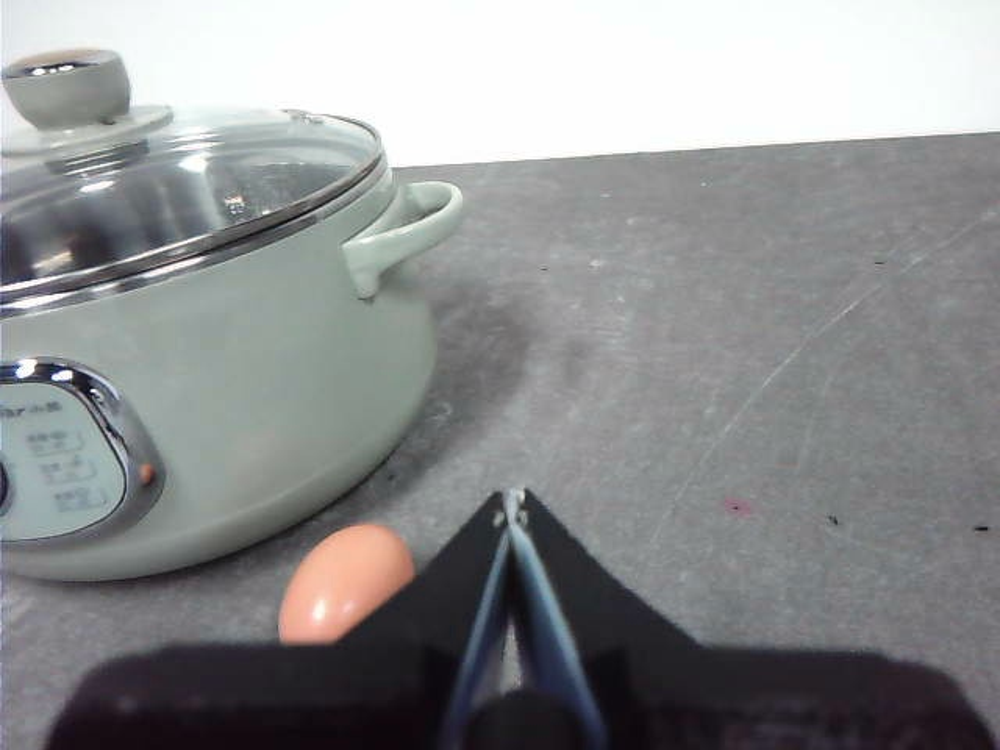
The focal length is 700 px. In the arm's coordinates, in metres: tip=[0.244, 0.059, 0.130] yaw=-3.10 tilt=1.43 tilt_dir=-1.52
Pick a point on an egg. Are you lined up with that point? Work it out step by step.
Egg: at (342, 582)
Spot straight below the gripper: below the image
Error right in the image ≈ -0.063 m
Error up in the image ≈ 0.072 m
Image right, in the arm's axes = (cos(yaw), sin(yaw)) = (cos(-3.10), sin(-3.10)) = (-0.999, -0.042)
Image up, in the arm's axes = (-sin(yaw), cos(yaw)) = (0.042, -0.999)
Move = error right × image right + error up × image up = -0.063 × (-0.999, -0.042) + 0.072 × (0.042, -0.999) = (0.066, -0.069) m
Target = tip + move = (0.244, 0.059) + (0.066, -0.069) = (0.310, -0.010) m
Length of the move = √(0.066² + (-0.069)²) = 0.095 m
Lined up (within 0.02 m)? 0.095 ≥ 0.02, so no
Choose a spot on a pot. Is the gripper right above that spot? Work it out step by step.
Pot: at (236, 392)
Spot straight below the gripper: below the image
Error right in the image ≈ -0.102 m
Error up in the image ≈ 0.116 m
Image right, in the arm's axes = (cos(yaw), sin(yaw)) = (cos(-3.10), sin(-3.10)) = (-0.999, -0.042)
Image up, in the arm's axes = (-sin(yaw), cos(yaw)) = (0.042, -0.999)
Move = error right × image right + error up × image up = -0.102 × (-0.999, -0.042) + 0.116 × (0.042, -0.999) = (0.107, -0.112) m
Target = tip + move = (0.244, 0.059) + (0.107, -0.112) = (0.351, -0.053) m
Length of the move = √(0.107² + (-0.112)²) = 0.155 m
Lined up (within 0.02 m)? 0.155 ≥ 0.02, so no
